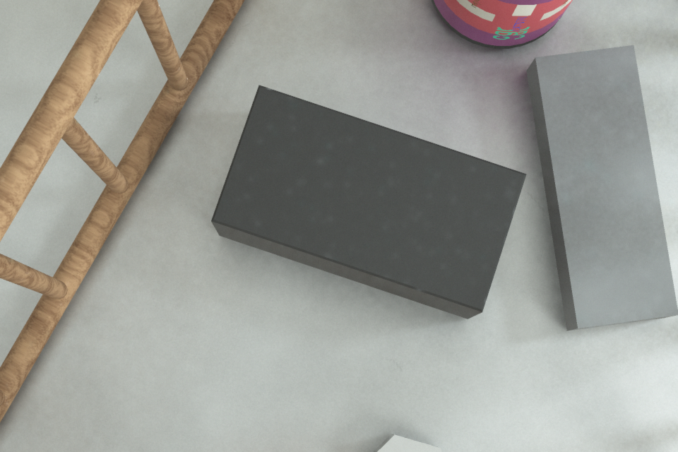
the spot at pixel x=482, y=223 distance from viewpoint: 48 centimeters
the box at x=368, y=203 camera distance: 48 centimeters
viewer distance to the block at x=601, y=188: 51 centimeters
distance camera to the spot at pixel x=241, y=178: 48 centimeters
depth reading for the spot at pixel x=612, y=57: 52 centimeters
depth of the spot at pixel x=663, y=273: 50 centimeters
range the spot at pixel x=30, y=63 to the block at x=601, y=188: 24 centimeters
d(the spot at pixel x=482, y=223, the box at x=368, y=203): 4 centimeters
